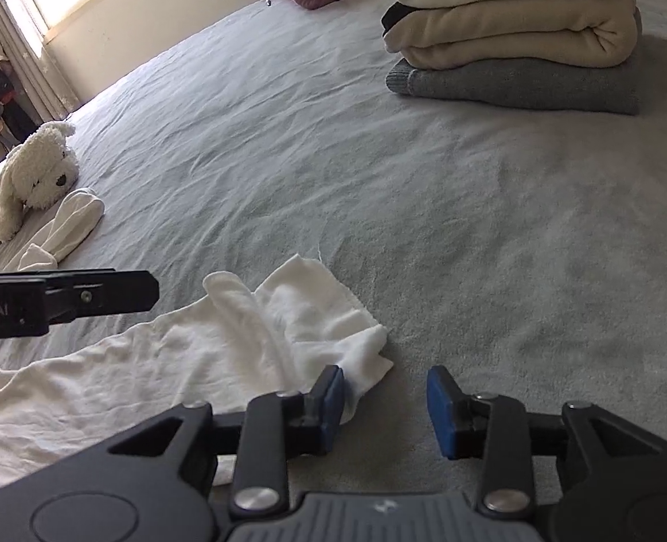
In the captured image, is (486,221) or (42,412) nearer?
(486,221)

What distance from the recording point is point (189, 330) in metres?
0.24

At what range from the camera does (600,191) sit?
187 millimetres

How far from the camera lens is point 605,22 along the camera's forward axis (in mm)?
195

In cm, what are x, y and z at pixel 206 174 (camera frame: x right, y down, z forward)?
(-12.0, -8.9, 37.9)

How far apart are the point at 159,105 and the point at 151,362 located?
606 mm

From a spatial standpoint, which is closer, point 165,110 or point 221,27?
point 165,110

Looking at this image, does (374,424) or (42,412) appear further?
(42,412)

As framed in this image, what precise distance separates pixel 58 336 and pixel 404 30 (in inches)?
14.54

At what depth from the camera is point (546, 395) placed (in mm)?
137

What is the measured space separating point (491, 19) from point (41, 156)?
0.66 m

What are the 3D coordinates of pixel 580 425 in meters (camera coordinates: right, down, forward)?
(0.049, 0.031, 0.071)

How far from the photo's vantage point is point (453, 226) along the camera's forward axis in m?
0.21

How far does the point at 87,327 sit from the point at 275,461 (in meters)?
0.29

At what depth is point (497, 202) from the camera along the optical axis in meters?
0.21

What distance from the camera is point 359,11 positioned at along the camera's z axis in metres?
0.62

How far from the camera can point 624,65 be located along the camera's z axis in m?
0.21

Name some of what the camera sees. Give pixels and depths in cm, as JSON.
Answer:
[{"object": "grey bed", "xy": [494, 249], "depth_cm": 19.4}, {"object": "white shirt", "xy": [162, 381], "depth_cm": 21.8}]
